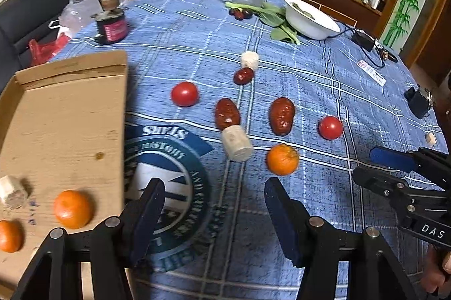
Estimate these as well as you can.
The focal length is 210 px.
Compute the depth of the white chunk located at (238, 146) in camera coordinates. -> Around 19.1 cm.
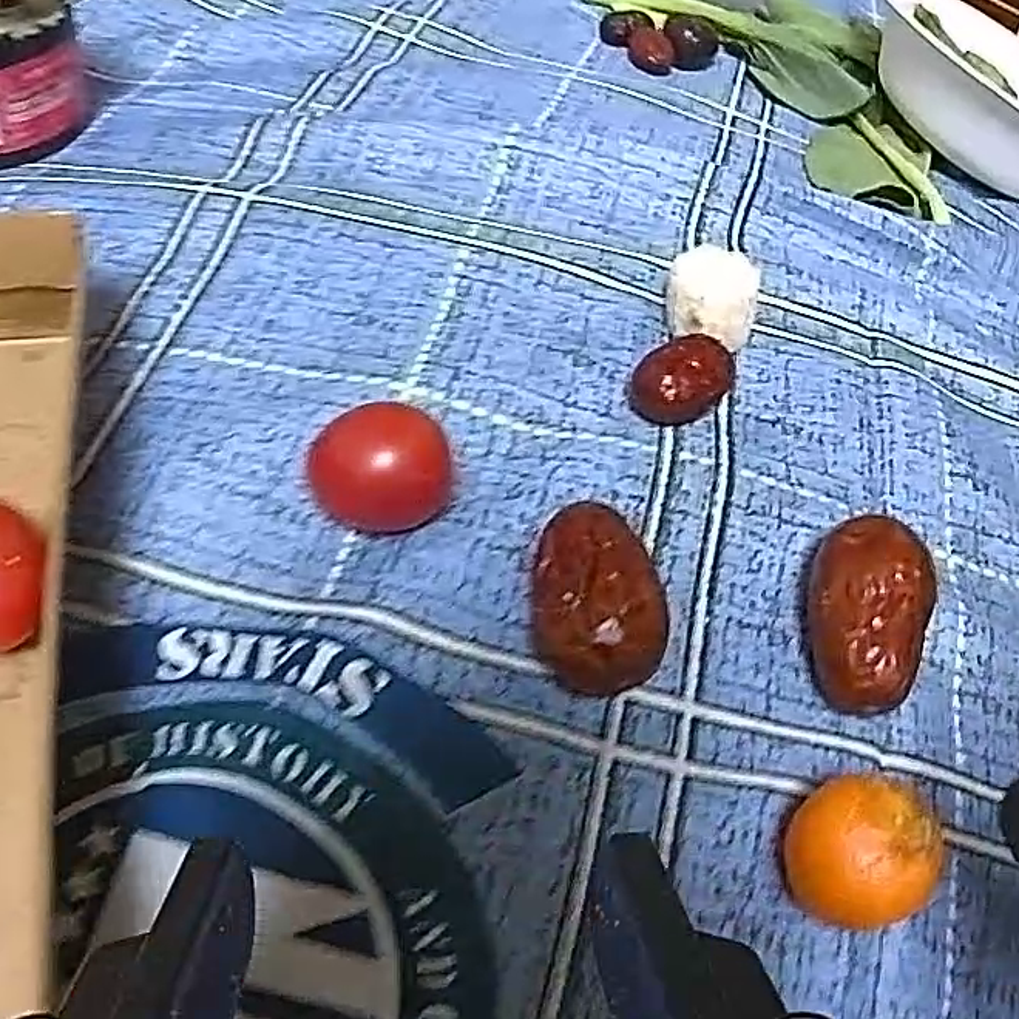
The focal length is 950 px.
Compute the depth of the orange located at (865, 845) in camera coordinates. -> Around 16.3 cm.
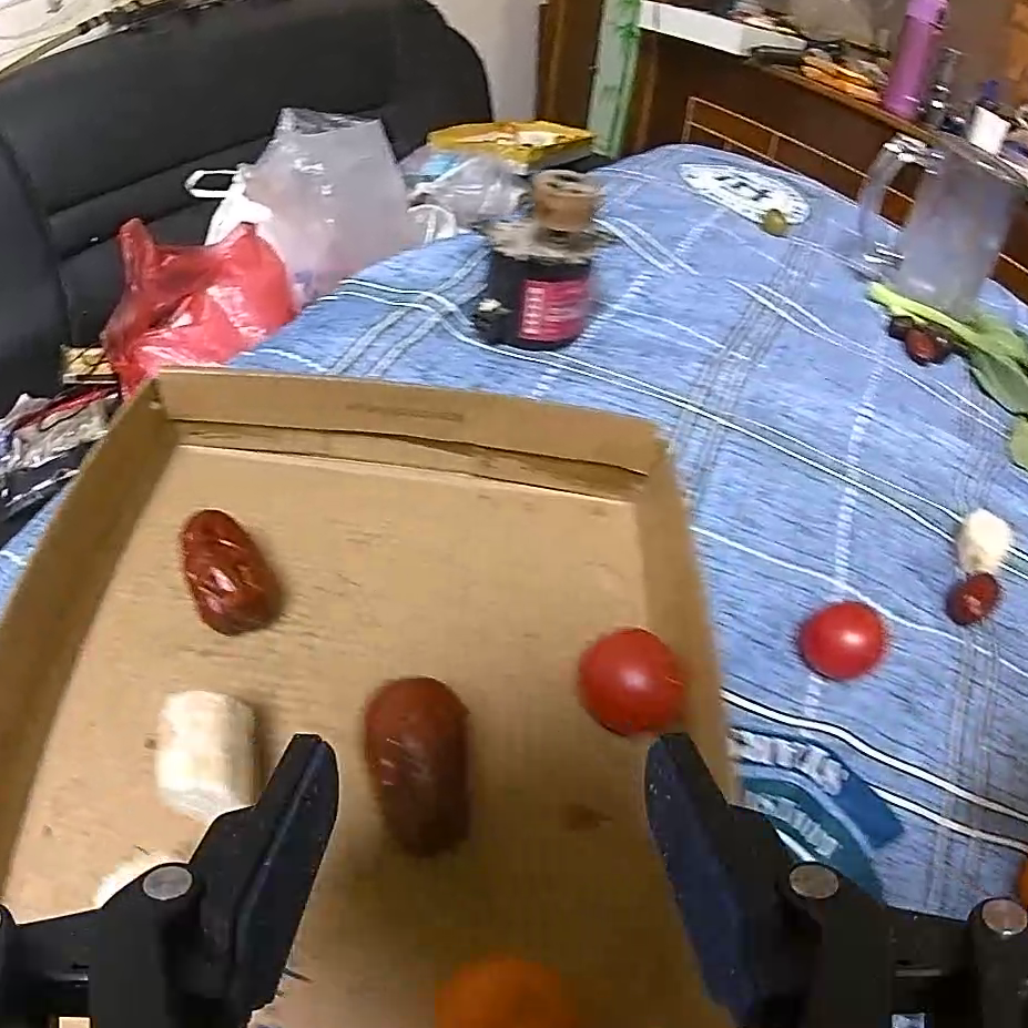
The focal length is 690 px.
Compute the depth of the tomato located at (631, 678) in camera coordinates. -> Around 19.5 cm.
